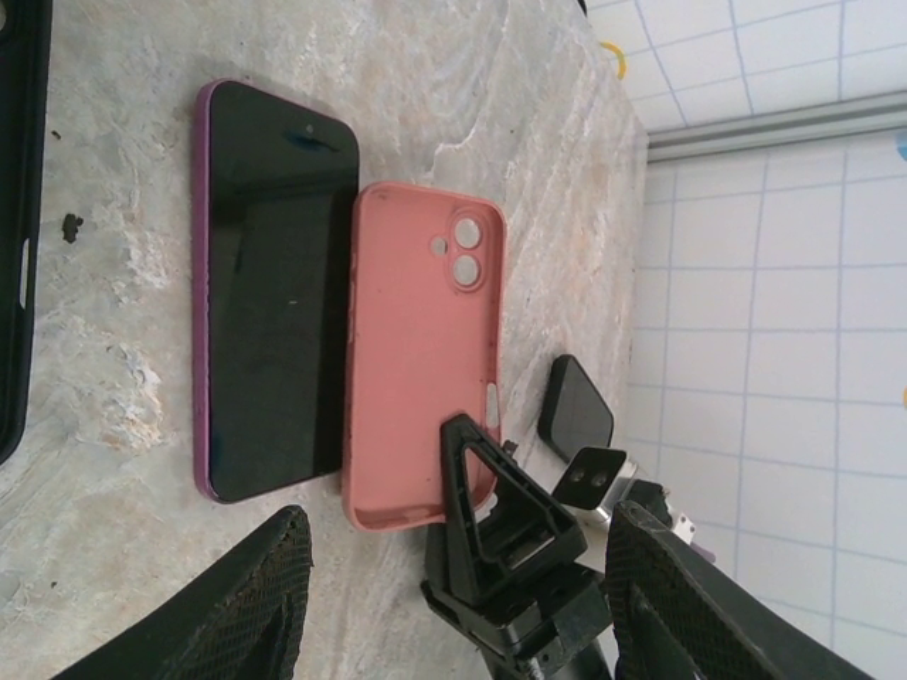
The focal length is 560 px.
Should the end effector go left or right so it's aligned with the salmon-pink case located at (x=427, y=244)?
Left.
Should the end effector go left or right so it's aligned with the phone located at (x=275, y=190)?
Left.
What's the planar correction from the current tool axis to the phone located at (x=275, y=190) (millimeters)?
Left by 67 mm, up by 29 mm.
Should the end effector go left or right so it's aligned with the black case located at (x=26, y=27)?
Left.
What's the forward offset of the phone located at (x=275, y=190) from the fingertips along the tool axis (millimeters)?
136 mm.
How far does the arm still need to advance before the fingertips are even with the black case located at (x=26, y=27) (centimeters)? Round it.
10 cm.
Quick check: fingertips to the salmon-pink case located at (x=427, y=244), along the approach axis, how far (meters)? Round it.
0.17 m.
